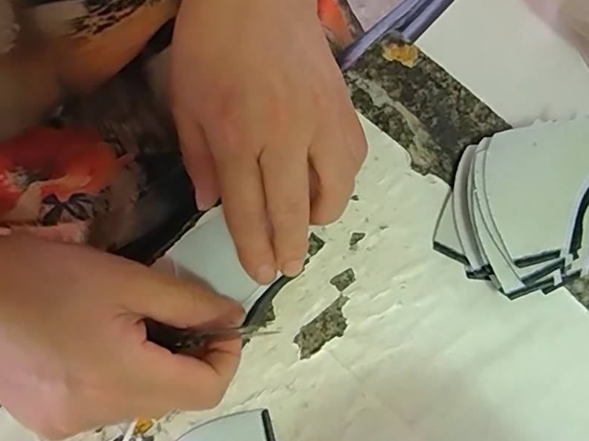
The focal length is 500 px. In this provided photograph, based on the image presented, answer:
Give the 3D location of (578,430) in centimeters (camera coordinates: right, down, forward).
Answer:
(15.0, 11.1, 24.5)

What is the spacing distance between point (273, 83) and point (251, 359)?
14.5 cm

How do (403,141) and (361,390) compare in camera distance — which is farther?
(403,141)

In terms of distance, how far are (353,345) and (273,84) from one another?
5.60 inches

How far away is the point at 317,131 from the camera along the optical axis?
0.24 metres

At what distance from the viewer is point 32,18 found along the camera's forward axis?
24.8 centimetres

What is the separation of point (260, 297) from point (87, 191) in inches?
6.19

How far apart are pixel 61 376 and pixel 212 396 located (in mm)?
61

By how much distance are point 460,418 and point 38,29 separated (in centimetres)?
28.4

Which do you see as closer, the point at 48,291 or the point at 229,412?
the point at 48,291

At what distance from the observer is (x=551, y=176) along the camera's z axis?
0.25 metres

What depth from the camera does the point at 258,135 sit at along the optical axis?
23.1 cm

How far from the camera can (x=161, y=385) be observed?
8.49 inches

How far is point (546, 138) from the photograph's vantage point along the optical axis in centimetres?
25.5

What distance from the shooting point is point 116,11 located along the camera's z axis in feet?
0.80

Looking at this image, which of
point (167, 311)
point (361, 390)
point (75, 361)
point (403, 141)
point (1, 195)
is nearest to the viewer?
point (75, 361)

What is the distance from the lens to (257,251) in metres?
0.26

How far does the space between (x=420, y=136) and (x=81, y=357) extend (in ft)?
0.68

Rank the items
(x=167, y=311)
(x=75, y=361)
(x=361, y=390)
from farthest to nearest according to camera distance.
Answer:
(x=361, y=390)
(x=167, y=311)
(x=75, y=361)

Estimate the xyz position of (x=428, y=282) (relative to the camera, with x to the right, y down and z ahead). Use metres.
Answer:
(0.076, 0.035, 0.272)

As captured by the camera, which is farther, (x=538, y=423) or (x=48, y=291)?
(x=538, y=423)

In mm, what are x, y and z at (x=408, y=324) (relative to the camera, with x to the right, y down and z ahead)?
(64, 58, 269)

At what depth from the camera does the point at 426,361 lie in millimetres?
263
